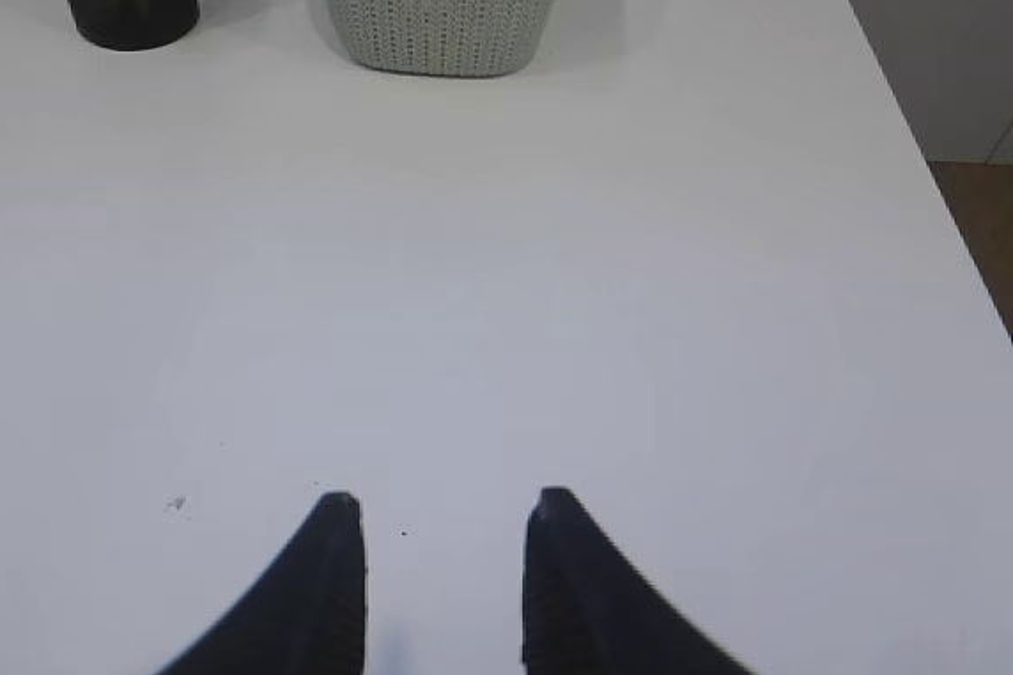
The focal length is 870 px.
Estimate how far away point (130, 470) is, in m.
0.369
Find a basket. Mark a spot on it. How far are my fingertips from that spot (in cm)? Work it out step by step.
Where the fingertips would meet: pixel (441, 515), depth: about 12.1 cm
Basket: pixel (471, 22), depth: about 50.7 cm
Forward = object depth - fingertip depth = 50.7 - 12.1 = 38.6 cm
Right of the fingertips: about 1.4 cm
Down from the fingertips: about -20.6 cm
Distance = sqrt(forward^2 + right^2 + down^2) = sqrt(38.6^2 + 1.4^2 + (-20.6)^2) = 43.8 cm
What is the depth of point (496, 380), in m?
0.402
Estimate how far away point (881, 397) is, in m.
0.402
